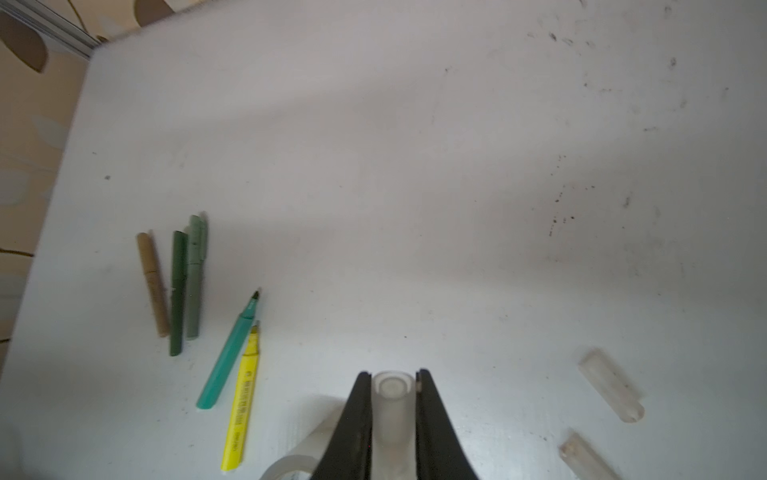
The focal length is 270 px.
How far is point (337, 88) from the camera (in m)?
0.313
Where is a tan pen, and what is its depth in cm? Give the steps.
Position in the image: (153, 282)
Edges: (143, 233), (165, 336)
Size in pixels = sqrt((165 - 143)^2 + (336 - 233)^2) = 105 px
Real size ≈ 13.7 cm
Depth = focal length * real size / size in pixels = 270 * 13.7 / 105 = 35.2 cm
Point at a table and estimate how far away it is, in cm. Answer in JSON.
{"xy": [414, 166], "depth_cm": 26.2}
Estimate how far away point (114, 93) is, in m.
0.470
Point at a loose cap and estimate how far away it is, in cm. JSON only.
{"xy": [612, 386], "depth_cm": 18.2}
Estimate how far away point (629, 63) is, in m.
0.221
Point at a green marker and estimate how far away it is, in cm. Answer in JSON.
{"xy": [228, 353], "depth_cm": 27.1}
